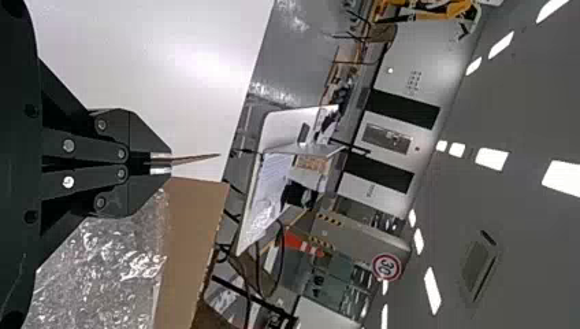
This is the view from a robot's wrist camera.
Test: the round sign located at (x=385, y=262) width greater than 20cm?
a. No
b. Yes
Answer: b.
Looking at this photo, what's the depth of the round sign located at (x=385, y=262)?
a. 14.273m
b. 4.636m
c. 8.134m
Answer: b.
